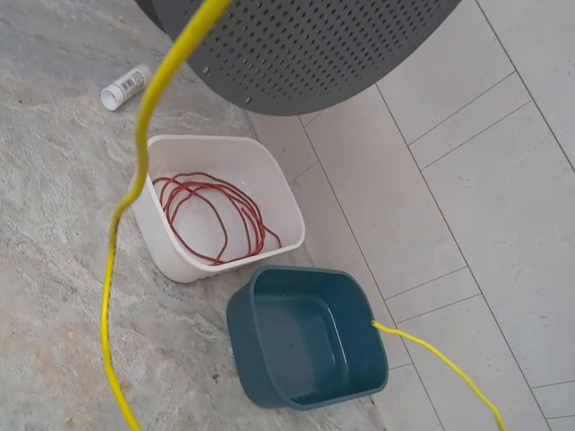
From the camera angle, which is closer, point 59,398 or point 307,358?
point 59,398

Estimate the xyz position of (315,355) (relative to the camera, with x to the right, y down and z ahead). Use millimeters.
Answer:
(38, 192, 566)

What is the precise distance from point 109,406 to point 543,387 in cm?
52.2

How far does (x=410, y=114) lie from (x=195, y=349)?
0.423m

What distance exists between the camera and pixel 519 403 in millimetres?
551

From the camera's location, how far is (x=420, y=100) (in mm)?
612

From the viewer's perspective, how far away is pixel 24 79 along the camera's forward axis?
423mm

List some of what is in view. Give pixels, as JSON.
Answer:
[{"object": "cable", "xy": [106, 298]}]

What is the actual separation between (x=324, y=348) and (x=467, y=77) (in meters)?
0.376

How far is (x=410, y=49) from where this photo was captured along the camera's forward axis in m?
0.243

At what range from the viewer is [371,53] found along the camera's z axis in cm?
22.8

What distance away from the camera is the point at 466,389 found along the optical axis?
0.583 m

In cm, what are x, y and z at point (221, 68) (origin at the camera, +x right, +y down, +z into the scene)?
(-3.1, -5.9, 18.2)

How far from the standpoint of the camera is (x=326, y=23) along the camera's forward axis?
202 millimetres

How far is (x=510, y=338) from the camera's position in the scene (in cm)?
55.7

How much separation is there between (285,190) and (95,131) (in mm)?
274

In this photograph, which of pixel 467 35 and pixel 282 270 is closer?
pixel 282 270
